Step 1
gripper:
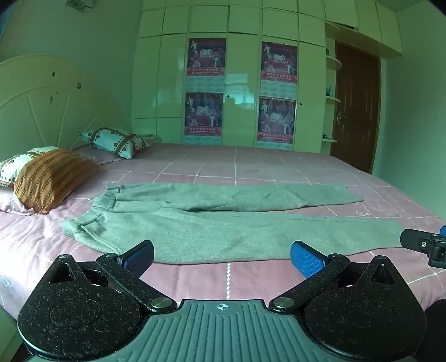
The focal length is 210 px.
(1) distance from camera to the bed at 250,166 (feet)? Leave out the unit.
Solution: 3.2
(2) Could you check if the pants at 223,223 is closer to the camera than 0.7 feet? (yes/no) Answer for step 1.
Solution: no
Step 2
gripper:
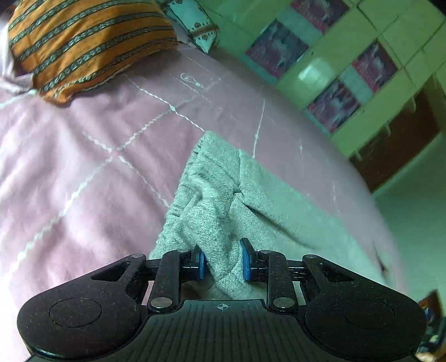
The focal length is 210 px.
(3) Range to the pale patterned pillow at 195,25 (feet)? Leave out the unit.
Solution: 1.9
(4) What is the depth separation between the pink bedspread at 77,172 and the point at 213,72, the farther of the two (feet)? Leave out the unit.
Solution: 1.2
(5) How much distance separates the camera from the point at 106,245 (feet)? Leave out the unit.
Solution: 0.4
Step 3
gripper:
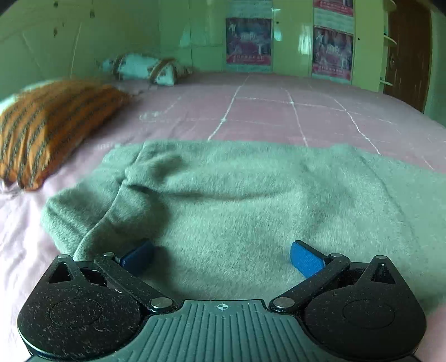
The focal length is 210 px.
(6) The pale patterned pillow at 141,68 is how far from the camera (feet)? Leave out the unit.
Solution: 2.3
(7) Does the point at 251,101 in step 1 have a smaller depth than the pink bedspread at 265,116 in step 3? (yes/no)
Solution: no
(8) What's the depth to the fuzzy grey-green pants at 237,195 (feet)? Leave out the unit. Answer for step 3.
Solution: 0.6
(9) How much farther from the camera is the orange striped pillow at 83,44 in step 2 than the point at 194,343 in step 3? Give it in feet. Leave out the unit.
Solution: 0.3
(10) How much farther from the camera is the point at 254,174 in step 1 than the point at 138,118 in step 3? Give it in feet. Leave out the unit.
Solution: 1.4
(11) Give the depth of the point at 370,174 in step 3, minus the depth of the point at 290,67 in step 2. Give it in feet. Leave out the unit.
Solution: -4.3
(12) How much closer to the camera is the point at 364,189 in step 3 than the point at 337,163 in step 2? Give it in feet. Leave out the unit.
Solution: 2.1
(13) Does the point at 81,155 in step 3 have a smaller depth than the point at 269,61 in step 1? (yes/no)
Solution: yes
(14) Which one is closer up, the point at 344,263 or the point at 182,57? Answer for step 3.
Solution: point at 344,263
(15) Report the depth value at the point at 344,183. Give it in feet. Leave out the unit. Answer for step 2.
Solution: 2.3
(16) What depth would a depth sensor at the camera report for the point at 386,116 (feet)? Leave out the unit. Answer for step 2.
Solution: 5.1
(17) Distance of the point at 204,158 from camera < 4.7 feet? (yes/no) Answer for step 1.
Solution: yes
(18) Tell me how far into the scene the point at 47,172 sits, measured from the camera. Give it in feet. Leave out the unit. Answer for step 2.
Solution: 0.3
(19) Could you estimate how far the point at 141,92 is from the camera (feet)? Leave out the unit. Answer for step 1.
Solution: 6.4
